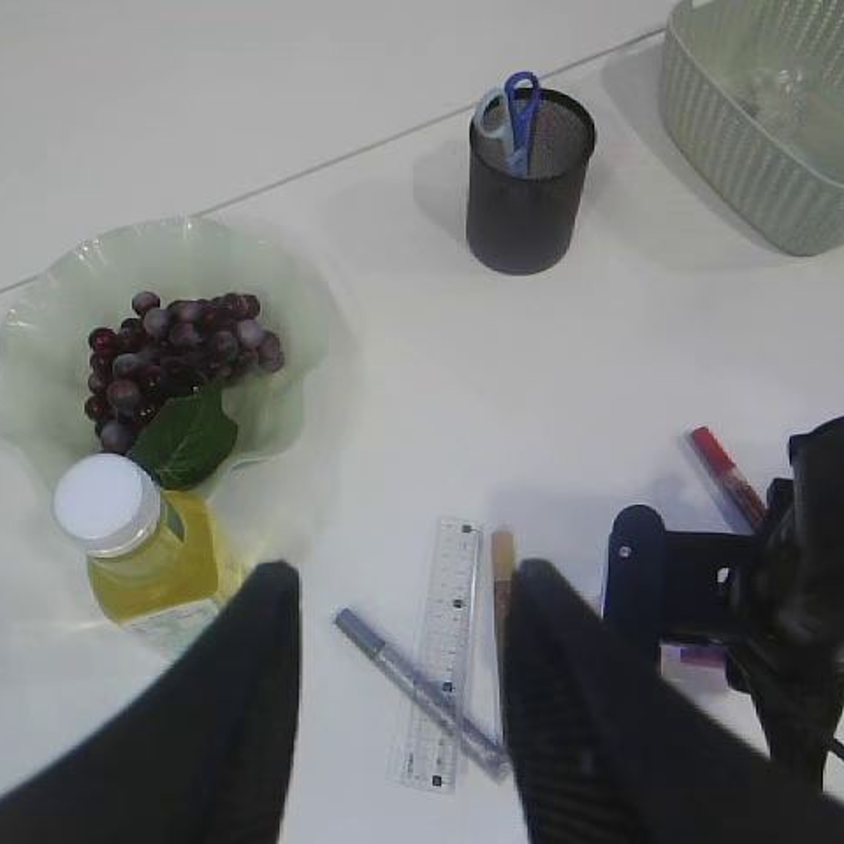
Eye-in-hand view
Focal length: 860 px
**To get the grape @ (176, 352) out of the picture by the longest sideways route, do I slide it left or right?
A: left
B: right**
B

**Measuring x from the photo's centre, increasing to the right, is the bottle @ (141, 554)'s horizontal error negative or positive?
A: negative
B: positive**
A

